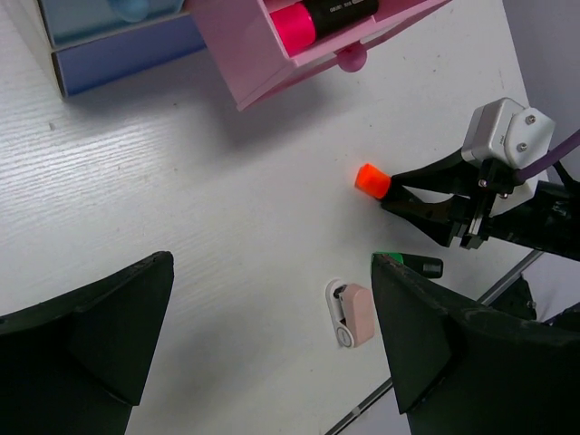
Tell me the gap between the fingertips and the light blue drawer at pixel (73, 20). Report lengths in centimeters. About 15.0 centimeters
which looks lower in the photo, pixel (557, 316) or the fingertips Pixel (557, 316)
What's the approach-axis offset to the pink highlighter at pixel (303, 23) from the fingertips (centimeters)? About 16.3 centimeters
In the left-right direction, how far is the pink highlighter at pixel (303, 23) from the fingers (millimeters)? Right: 17 millimeters
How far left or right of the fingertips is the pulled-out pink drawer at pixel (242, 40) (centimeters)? Left: 1.7 centimeters
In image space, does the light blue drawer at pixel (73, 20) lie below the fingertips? No
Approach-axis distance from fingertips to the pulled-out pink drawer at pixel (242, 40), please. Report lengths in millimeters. About 111 millimeters
